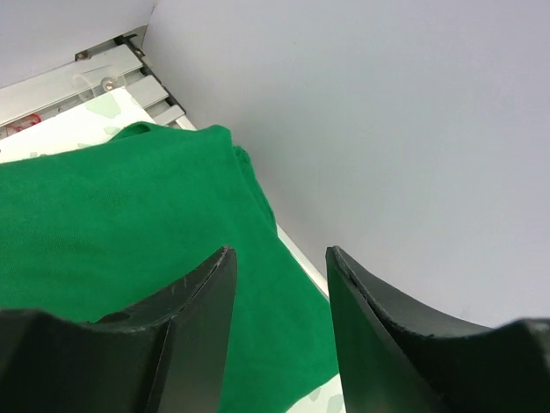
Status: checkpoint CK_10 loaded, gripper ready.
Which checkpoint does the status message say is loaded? CK_10
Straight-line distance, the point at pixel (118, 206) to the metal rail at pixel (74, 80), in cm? 10.9 cm
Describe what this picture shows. A folded green cloth lies on a white surface with pale green shapes, next to plain pale walls, with two black gripper fingers in front.
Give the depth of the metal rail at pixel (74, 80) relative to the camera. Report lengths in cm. 24.2 cm
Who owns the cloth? Can't tell from the photo.
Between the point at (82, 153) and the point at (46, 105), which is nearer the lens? the point at (82, 153)
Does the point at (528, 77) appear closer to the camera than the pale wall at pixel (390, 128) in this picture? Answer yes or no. yes
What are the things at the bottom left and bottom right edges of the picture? They are the black fingers of a gripper.
